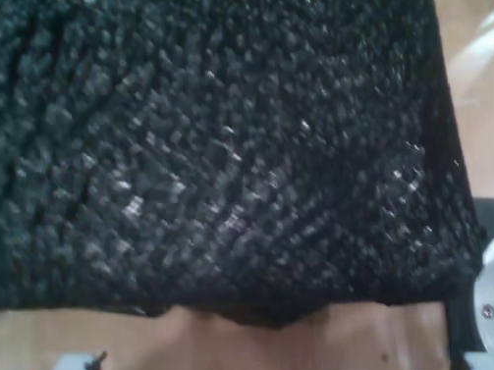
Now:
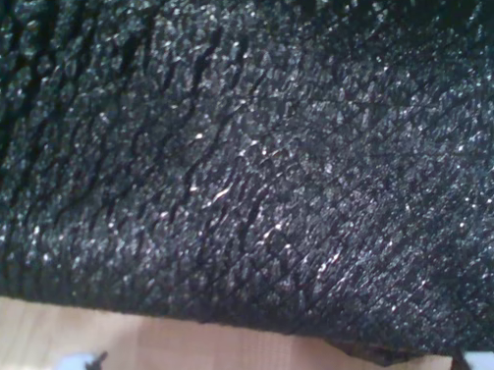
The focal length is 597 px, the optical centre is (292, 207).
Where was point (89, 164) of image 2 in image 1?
out of view
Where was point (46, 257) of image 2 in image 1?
out of view
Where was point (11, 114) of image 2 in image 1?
out of view
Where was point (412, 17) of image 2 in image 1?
out of view
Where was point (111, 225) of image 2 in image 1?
out of view
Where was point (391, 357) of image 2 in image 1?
[278, 318]
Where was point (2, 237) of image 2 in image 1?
out of view
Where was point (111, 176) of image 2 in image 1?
out of view
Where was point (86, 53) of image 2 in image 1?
out of view
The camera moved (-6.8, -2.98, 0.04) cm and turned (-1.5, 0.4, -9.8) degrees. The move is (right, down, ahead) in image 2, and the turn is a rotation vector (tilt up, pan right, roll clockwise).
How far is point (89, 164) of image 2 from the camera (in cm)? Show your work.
Match in image 1: out of view, so can't triangulate
Depth by eye ≈ 24.1 cm
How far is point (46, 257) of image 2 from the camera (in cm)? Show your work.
Match in image 1: out of view, so can't triangulate
Depth by eye ≈ 23.2 cm
